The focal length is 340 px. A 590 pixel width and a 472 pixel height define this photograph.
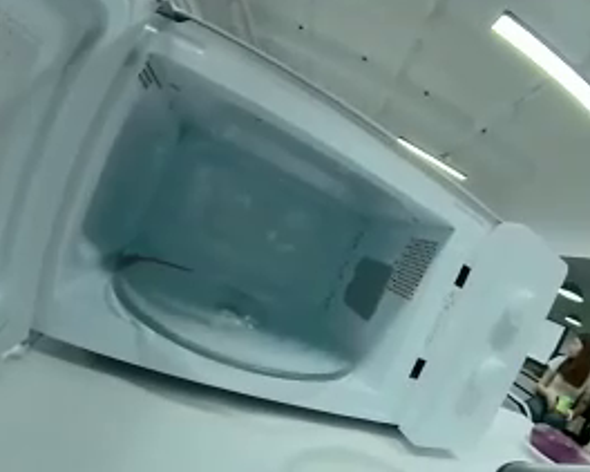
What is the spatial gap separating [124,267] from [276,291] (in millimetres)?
215

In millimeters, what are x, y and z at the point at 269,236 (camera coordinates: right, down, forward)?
(-37, 0, 511)

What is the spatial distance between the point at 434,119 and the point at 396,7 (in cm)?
189.3

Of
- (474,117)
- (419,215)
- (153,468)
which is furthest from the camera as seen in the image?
(474,117)

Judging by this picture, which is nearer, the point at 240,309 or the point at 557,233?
the point at 240,309

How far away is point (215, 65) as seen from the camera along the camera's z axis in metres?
0.240

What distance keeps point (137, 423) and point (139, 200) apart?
0.974ft

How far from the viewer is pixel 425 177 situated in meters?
0.273

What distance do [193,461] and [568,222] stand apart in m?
4.456

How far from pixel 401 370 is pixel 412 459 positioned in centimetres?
9.4

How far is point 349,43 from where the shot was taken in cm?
446.9

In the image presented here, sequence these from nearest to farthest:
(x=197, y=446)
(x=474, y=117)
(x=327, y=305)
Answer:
(x=197, y=446) < (x=327, y=305) < (x=474, y=117)

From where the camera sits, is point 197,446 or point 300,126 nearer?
point 197,446

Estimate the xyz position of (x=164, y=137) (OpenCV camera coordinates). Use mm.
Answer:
(-157, -118, 425)

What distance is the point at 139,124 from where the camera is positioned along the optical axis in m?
0.313

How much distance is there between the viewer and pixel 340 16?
4055mm

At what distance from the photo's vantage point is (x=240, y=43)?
0.239 m

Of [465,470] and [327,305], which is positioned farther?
[327,305]

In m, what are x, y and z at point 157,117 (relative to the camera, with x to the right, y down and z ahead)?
(-0.137, -0.116, 0.348)

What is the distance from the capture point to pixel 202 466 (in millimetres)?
195

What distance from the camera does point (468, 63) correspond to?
345.5 centimetres

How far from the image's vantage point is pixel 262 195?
1.664ft

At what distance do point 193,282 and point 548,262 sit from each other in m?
0.404
